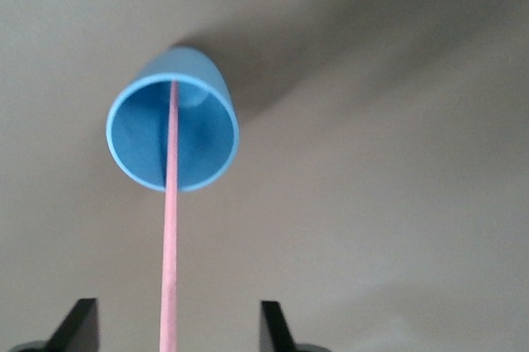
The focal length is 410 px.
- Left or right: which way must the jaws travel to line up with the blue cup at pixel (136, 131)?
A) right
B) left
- B
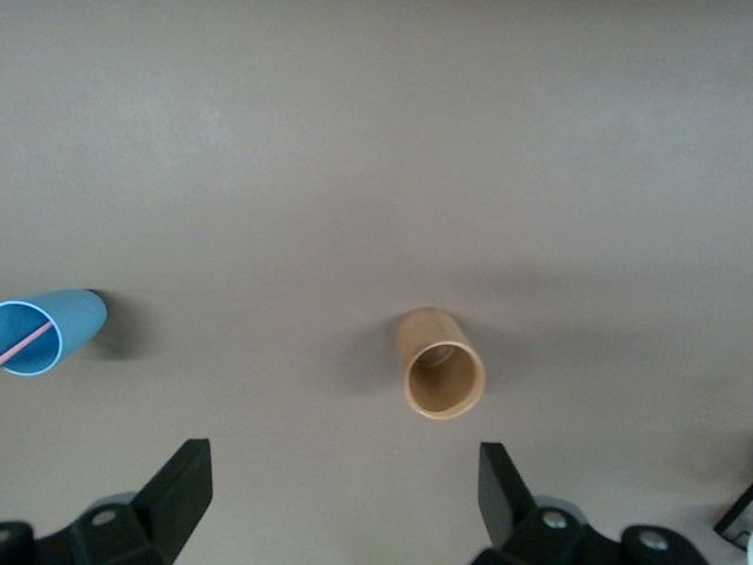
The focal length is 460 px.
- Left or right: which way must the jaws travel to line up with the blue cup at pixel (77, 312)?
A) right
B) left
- B
